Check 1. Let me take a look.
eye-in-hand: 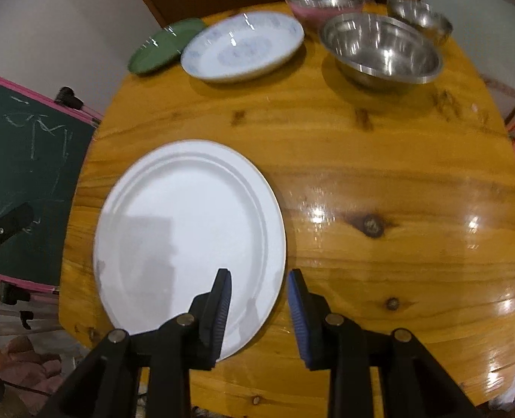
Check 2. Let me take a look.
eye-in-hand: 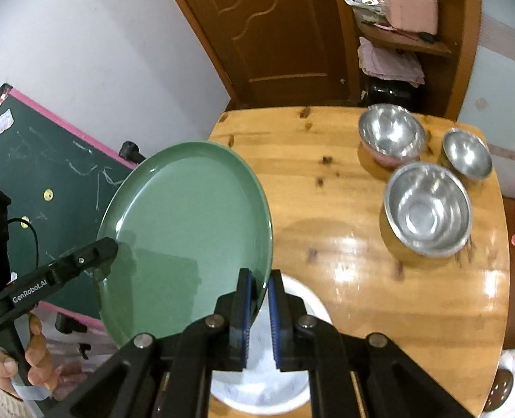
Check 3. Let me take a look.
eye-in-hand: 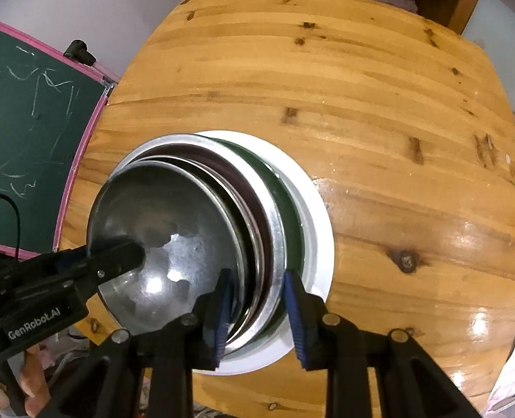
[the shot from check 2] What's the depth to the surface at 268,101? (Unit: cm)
157.7 centimetres.
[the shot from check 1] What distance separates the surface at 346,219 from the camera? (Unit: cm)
19.1 centimetres.
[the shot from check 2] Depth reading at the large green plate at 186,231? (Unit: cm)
16.5 centimetres.
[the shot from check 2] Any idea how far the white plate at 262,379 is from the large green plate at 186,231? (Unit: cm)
26.9 centimetres.
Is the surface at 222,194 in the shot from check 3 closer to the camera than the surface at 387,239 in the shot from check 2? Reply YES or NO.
YES.
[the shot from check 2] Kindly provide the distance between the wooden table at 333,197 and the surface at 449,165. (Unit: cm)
21.7 centimetres.
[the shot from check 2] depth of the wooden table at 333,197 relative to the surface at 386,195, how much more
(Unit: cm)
8.1 centimetres.
